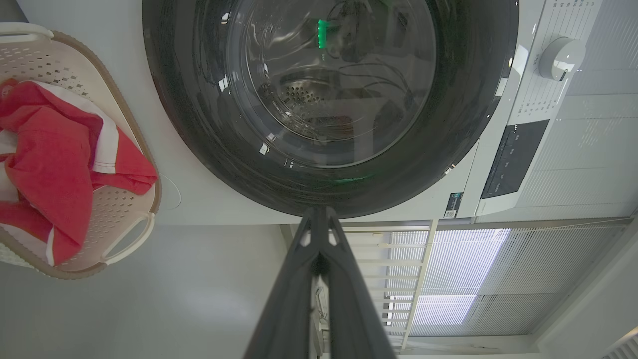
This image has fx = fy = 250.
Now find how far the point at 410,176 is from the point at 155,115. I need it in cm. About 43.4 centimeters apart.
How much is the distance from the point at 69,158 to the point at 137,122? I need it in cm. About 13.5 centimeters.
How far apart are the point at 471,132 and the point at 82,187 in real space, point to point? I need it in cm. Estimated: 52.7 centimeters.
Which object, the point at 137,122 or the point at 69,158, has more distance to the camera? The point at 137,122 is the more distant one.
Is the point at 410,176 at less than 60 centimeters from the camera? Yes
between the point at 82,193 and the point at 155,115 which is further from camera the point at 155,115
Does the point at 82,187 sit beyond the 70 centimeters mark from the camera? No
